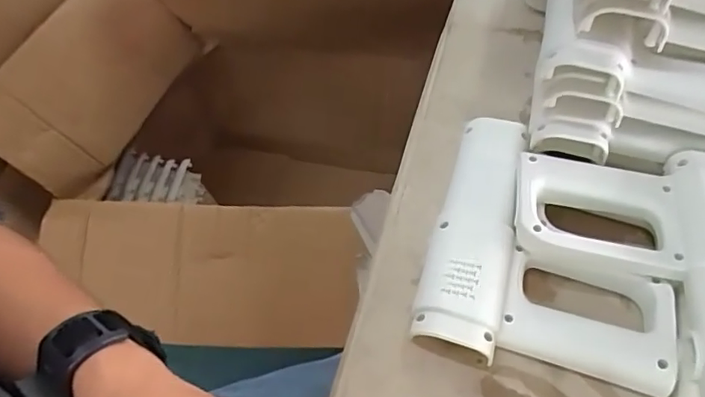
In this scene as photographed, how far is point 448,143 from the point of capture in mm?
491

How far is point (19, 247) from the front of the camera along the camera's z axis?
1.212 ft

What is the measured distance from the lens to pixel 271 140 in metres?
1.464

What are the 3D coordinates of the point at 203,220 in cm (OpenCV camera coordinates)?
(-23.0, 3.5, 90.1)

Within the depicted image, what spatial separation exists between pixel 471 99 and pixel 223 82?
94.5 centimetres

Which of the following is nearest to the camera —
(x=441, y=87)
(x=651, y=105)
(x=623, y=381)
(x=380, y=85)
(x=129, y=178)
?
(x=623, y=381)

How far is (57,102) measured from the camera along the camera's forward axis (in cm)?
95.3

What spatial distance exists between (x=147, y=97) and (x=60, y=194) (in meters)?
0.241

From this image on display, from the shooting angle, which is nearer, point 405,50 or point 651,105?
point 651,105

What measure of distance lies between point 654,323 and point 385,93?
103.0 centimetres

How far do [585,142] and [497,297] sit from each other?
14.4cm

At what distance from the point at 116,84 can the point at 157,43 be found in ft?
0.409

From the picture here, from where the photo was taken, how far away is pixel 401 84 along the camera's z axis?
4.267 ft

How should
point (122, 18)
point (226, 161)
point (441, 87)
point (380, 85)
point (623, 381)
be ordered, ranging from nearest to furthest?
point (623, 381) < point (441, 87) < point (122, 18) < point (380, 85) < point (226, 161)

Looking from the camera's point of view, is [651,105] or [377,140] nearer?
[651,105]

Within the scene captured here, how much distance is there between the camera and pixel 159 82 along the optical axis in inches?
43.70

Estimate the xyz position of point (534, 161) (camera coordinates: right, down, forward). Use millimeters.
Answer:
(142, -29, 413)

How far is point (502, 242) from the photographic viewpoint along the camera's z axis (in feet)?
1.333

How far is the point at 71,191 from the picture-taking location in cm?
99.4

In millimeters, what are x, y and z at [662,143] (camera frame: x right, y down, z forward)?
(249, -44, 414)

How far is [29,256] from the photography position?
0.366 meters

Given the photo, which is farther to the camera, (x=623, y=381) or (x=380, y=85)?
(x=380, y=85)

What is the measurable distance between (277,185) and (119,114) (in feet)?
1.753
